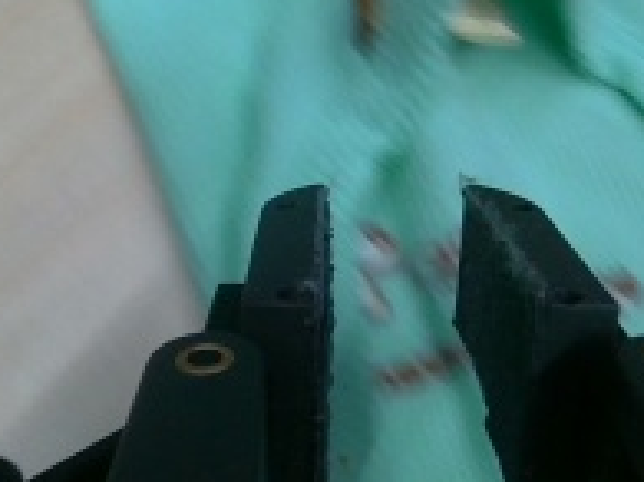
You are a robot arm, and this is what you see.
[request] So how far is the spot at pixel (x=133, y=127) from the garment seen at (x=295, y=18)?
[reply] approx. 5 cm
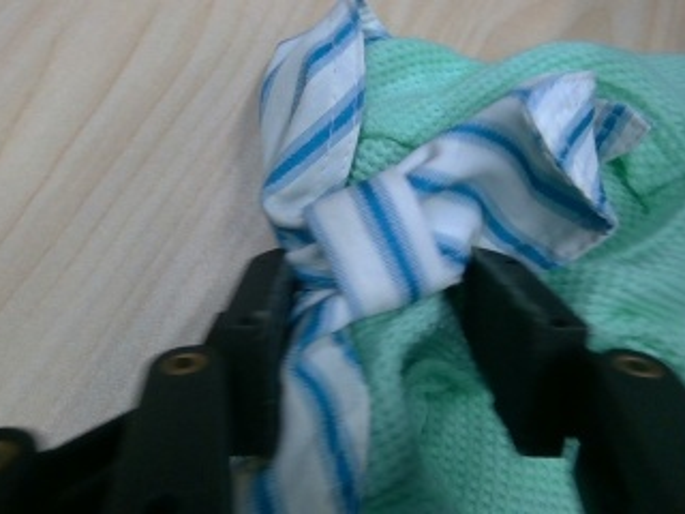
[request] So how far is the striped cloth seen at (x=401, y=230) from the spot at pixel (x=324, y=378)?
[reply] approx. 3 cm
